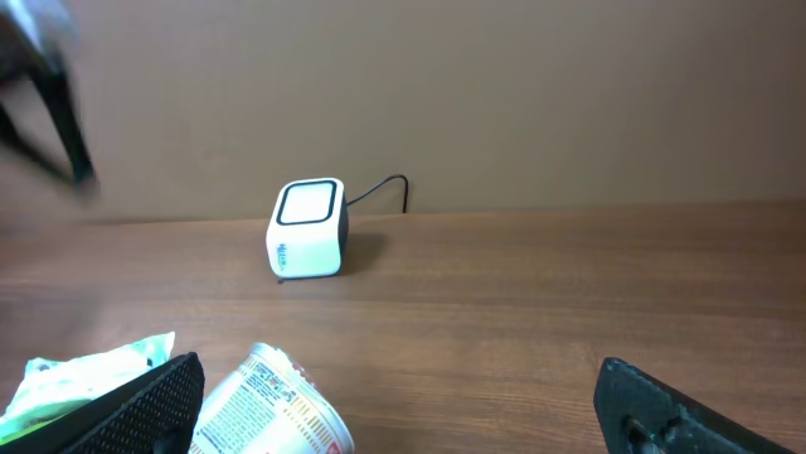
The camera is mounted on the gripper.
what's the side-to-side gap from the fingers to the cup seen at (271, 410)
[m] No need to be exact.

Maybe 0.07 metres left.

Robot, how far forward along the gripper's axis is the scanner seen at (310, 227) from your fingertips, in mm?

370 millimetres ahead.

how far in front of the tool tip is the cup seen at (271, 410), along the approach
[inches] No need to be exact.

Approx. 4 inches.

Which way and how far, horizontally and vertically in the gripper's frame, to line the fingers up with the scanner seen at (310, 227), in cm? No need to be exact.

The gripper should go 11 centimetres left and 13 centimetres down.

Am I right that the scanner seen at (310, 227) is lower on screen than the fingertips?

No.

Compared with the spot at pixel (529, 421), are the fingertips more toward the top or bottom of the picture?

The fingertips are closer to the top edge than the spot at pixel (529, 421).

